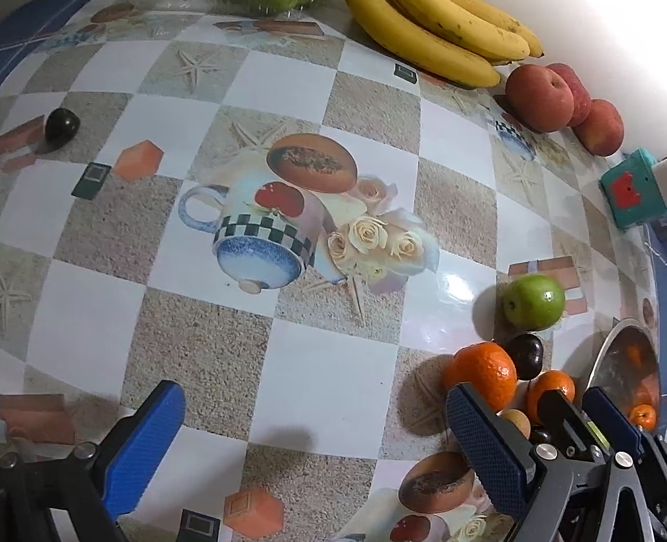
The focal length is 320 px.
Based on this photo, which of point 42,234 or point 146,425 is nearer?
point 146,425

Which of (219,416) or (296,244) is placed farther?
(296,244)

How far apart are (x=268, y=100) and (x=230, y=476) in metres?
0.219

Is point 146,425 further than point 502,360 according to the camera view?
No

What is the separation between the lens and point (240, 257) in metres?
0.155

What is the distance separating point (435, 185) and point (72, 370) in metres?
0.240

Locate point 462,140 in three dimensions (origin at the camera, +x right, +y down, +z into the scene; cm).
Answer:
(10.0, -10.1, 21.7)

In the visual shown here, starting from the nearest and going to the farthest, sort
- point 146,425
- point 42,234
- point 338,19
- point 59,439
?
point 146,425, point 59,439, point 42,234, point 338,19

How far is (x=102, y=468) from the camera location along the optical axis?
0.051 metres

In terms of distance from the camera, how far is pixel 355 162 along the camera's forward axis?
18.7 cm

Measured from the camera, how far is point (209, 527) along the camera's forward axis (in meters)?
0.111

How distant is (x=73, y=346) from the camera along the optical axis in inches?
4.71

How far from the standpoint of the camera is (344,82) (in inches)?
8.06

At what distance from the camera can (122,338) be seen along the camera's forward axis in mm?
129

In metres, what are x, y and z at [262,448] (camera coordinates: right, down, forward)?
(-0.033, 0.084, 0.132)

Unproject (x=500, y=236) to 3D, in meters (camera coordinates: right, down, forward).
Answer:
(0.117, -0.025, 0.202)

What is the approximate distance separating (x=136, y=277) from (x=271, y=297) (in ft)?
0.232

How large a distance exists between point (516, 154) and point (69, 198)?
33.6 cm

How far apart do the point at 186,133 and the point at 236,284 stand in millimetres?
101

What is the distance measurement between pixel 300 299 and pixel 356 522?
0.125 meters

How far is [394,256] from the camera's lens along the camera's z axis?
0.577 ft

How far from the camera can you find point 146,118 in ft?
0.532

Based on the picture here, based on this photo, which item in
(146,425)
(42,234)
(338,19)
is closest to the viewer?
(146,425)
